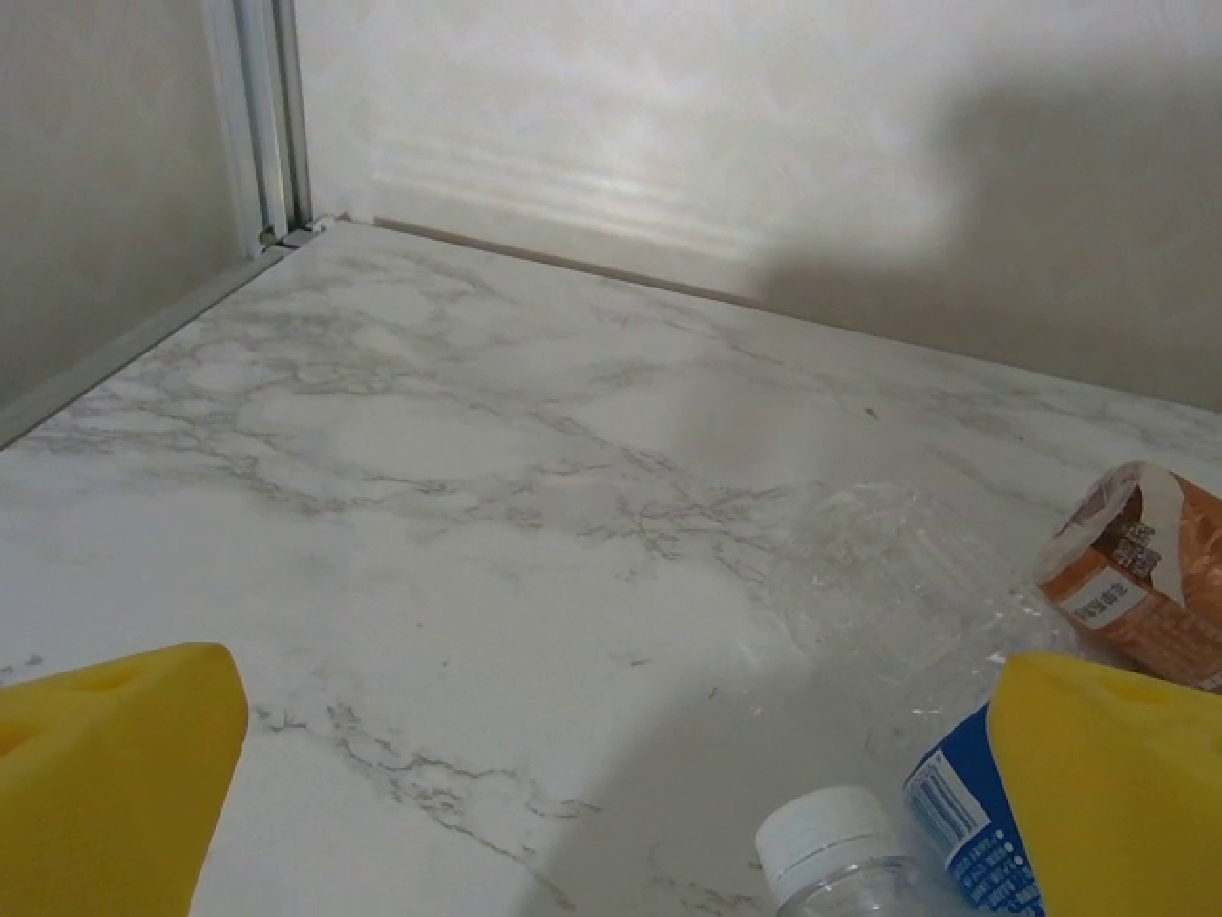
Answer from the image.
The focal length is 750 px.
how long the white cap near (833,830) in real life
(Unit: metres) Around 0.029 m.
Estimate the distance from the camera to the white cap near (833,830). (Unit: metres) Around 0.160 m.
